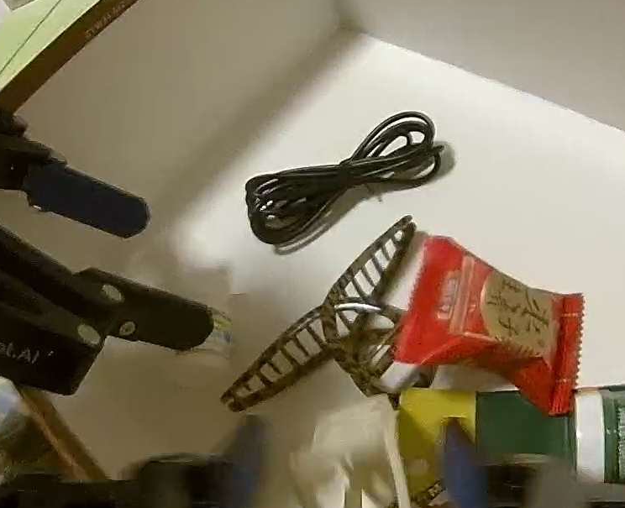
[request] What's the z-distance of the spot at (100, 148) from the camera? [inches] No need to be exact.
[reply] Estimated at 11 in.
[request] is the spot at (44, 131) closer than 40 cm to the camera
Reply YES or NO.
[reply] YES
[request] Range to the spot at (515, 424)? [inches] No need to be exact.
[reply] Depth: 8 in.
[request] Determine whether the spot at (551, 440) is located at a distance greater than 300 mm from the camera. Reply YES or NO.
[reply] NO
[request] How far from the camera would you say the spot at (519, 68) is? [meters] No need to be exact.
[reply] The depth is 0.29 m.
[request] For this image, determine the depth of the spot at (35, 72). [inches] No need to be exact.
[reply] Somewhere near 10 in.
